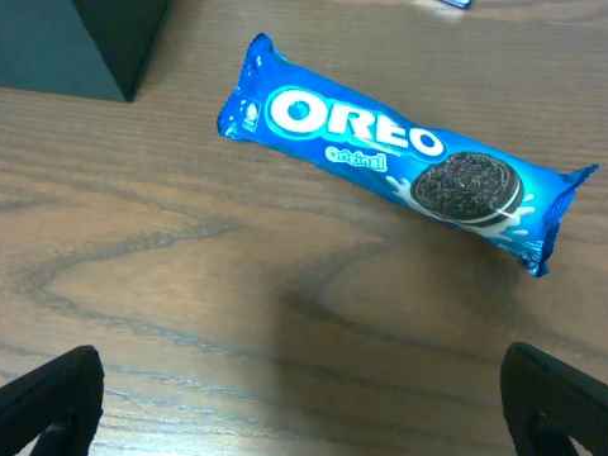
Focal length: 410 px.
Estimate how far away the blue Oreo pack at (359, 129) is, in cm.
19.9
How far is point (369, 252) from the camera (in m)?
0.216
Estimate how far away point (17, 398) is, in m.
0.072
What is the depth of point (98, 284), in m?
0.209
